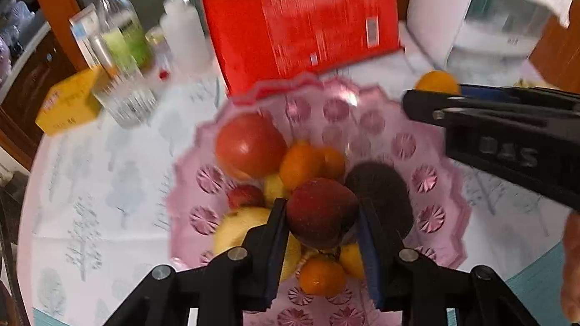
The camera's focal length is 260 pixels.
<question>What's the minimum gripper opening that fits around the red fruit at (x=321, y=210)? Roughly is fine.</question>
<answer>3 centimetres.</answer>
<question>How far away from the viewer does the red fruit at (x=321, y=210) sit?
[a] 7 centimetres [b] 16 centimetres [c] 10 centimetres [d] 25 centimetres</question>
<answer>c</answer>
